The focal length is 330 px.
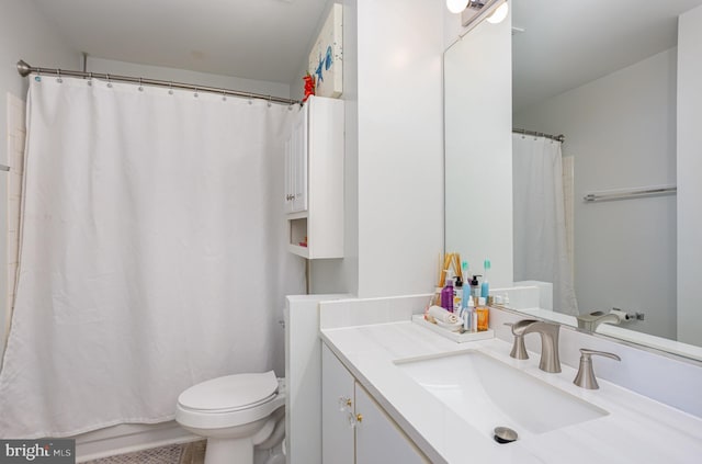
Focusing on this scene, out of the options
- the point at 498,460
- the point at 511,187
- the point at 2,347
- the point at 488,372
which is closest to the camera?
the point at 498,460

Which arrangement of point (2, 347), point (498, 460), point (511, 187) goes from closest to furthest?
point (498, 460), point (511, 187), point (2, 347)

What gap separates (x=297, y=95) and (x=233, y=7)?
29.5 inches

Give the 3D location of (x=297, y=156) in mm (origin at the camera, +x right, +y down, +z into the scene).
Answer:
(-242, -344, 1518)

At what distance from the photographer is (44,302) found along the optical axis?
1.63 metres

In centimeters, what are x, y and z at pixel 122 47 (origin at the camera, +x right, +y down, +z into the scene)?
(-151, -122, 220)

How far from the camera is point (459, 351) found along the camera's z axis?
3.41 ft

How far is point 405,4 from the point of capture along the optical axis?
4.59 ft

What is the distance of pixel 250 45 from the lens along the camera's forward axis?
220 centimetres

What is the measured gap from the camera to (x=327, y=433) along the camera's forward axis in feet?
3.93

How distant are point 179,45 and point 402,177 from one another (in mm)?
1857

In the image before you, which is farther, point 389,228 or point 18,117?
point 18,117

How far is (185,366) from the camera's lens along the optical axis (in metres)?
1.81

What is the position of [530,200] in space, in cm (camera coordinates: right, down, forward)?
(60, -11, 111)

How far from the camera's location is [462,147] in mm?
1390

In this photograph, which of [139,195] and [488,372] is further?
[139,195]

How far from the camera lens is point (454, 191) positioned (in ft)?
4.64

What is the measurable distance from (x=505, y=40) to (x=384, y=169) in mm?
622

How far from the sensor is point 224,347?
6.13 ft

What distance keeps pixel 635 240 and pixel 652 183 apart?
14cm

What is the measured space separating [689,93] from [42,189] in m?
2.43

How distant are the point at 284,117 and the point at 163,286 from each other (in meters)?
1.17
